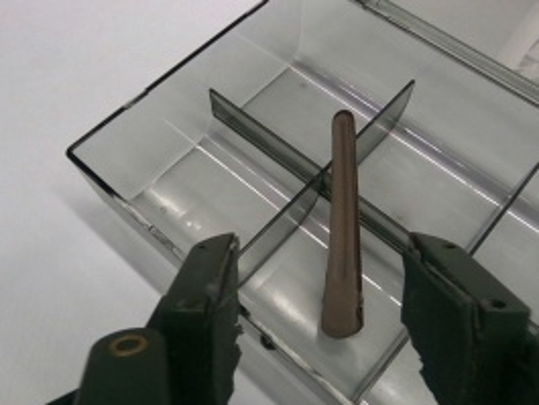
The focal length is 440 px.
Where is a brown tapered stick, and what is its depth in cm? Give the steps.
Position in the image: (342, 290)
Edges: (342, 110), (342, 336)
Apparent span = 336 - 110 = 226 px
Physical span ≈ 8.1 cm
Depth = focal length * physical span / apparent span = 440 * 8.1 / 226 = 15.8 cm
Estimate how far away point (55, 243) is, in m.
0.180
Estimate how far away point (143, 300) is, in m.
0.170
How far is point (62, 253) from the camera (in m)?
0.178
